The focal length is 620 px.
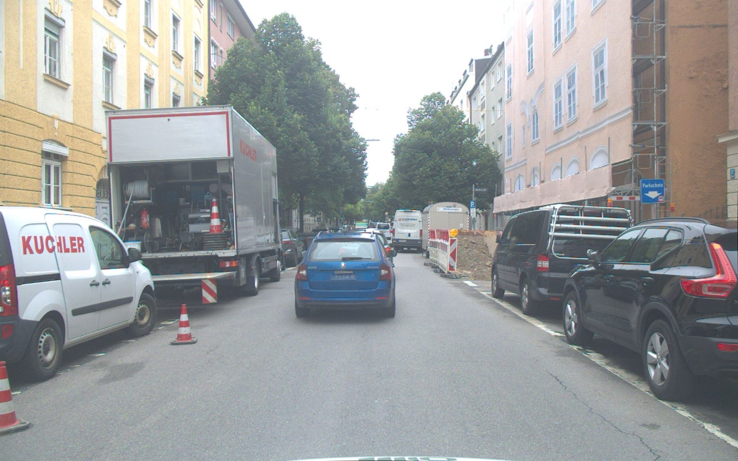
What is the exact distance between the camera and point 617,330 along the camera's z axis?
271 inches

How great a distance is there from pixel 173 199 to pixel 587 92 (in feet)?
54.7

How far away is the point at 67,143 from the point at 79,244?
1404 cm

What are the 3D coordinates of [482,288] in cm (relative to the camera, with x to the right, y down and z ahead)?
(293, 160, 1680)

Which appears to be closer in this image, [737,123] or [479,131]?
[737,123]

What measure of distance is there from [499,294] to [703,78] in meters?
11.2

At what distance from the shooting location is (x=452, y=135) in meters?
45.7

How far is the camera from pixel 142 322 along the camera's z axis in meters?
9.12

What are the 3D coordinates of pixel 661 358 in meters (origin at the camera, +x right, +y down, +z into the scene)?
(2.72, 1.19, 5.89)

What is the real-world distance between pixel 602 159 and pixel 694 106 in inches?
139

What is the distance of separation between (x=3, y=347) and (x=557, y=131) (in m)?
25.6

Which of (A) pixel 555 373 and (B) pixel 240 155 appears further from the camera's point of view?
(B) pixel 240 155

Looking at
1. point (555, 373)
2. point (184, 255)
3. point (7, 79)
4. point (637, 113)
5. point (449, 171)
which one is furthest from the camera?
point (449, 171)

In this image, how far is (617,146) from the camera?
832 inches

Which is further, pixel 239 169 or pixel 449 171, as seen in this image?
pixel 449 171

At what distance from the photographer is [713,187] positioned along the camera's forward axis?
19977 millimetres

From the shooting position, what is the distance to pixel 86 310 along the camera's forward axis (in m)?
7.08

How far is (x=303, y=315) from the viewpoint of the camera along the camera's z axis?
1068cm

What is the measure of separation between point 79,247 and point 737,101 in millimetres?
16342

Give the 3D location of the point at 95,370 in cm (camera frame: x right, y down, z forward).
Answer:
(-315, 154, 699)

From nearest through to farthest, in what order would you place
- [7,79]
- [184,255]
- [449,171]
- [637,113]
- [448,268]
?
1. [184,255]
2. [7,79]
3. [448,268]
4. [637,113]
5. [449,171]

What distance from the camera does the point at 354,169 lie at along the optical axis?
43600mm

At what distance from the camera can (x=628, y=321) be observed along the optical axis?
6789mm
